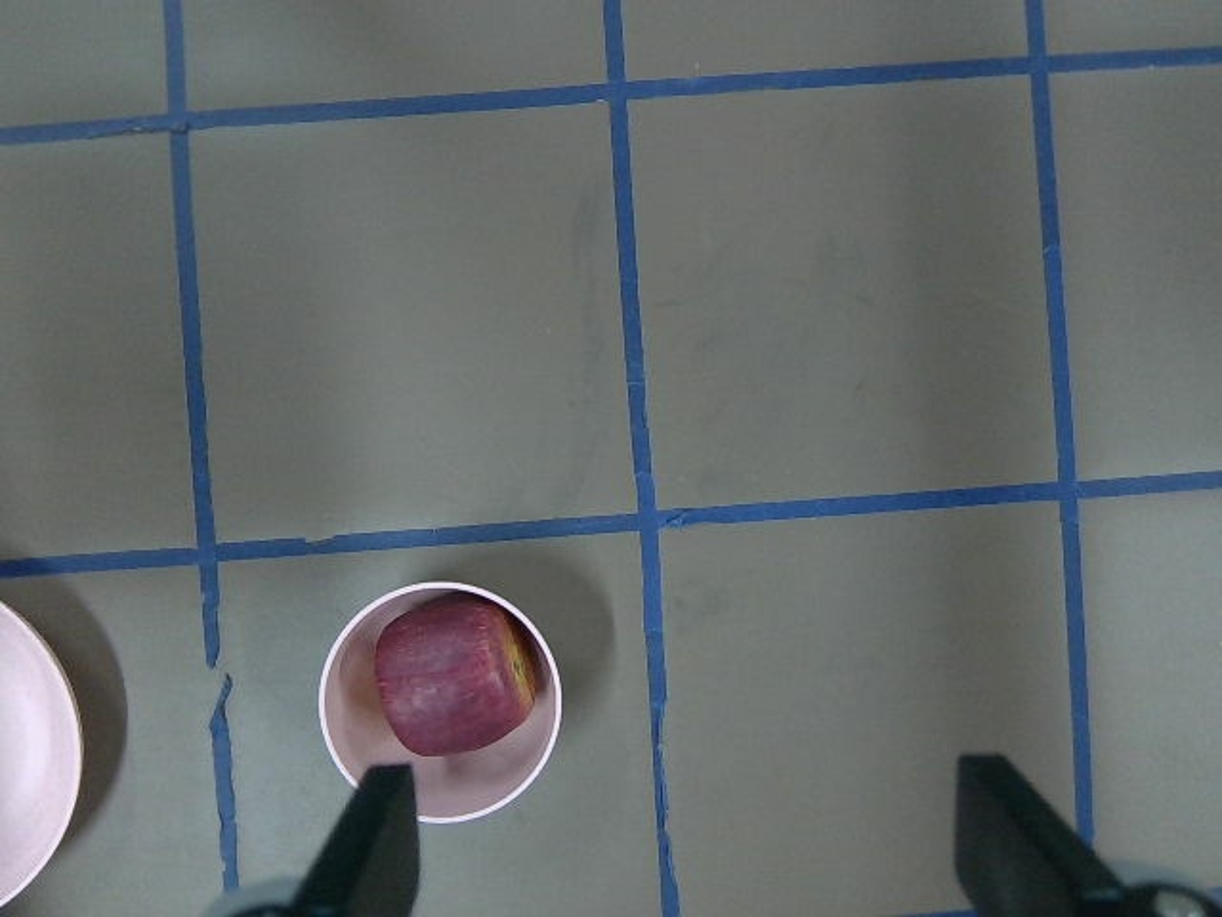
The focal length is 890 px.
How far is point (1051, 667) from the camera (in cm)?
49.2
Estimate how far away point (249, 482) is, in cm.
48.4
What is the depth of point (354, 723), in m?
0.448
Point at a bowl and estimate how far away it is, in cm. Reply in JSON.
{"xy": [461, 788], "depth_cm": 45.8}
